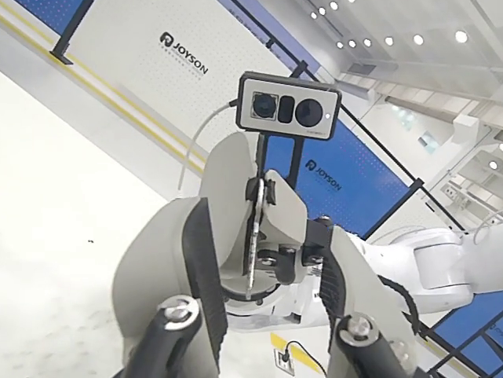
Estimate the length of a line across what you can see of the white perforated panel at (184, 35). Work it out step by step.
Actual size ≈ 91.7 cm
Edge pixels: (130, 98), (216, 0)
Size in pixels = √((216 - 130)² + (98 - 0)²) = 130 px
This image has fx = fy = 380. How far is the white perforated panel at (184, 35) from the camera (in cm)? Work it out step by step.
Depth = focal length · actual size / size in pixels = 380 · 91.7 / 130 = 268.0 cm
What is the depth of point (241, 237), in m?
0.147
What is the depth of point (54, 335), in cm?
29.4
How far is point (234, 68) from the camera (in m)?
2.677
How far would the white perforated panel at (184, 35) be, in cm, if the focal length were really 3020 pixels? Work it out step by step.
Depth = focal length · actual size / size in pixels = 3020 · 91.7 / 130 = 2130.3 cm
